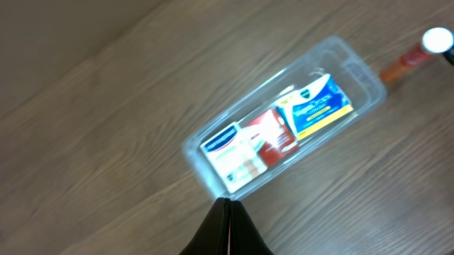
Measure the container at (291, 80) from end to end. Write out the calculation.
True span ≈ 32.2 cm
Endpoints: (200, 179), (364, 63)
Span in pixels = √((364 − 200)² + (179 − 63)²) = 201 px
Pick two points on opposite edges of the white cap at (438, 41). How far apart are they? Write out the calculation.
True span ≈ 3.6 cm
Endpoints: (438, 27), (438, 53)
Span in pixels = 53 − 27 = 26 px
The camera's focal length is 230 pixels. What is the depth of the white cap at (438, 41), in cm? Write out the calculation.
Distance = focal length × true span ÷ span in pixels = 230 × 3.6 ÷ 26 = 31.8 cm
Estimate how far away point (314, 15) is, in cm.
48.2
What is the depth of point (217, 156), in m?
0.44
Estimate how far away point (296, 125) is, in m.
0.43
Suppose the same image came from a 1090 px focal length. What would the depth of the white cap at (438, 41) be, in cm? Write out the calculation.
Distance = focal length × true span ÷ span in pixels = 1090 × 3.6 ÷ 26 = 150.9 cm
